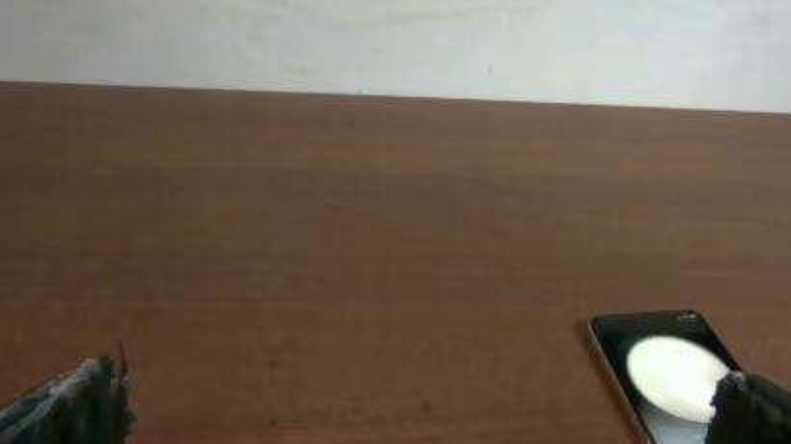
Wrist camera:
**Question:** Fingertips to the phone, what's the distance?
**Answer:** Approximately 25 centimeters.

